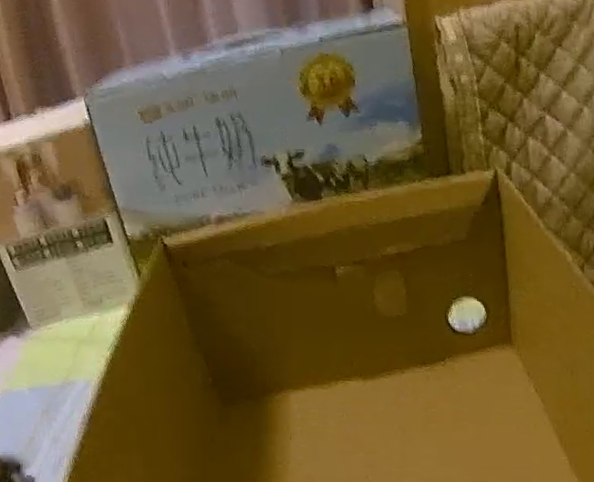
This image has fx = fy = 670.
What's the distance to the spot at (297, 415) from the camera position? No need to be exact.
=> 0.44 m.
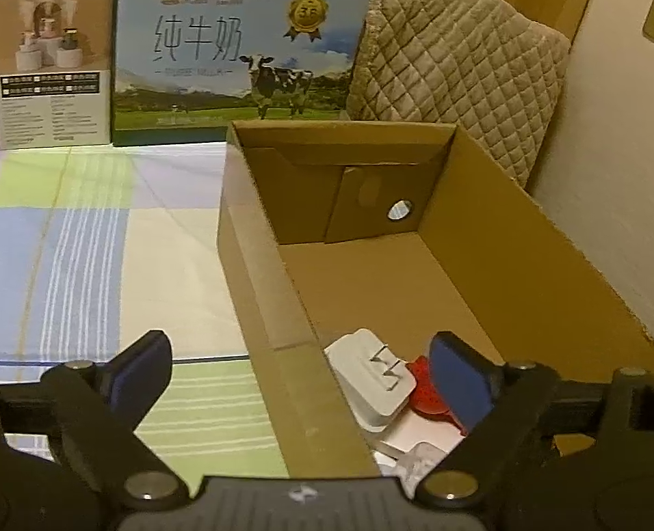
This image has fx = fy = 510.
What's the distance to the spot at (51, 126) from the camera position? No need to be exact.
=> 0.48 m.
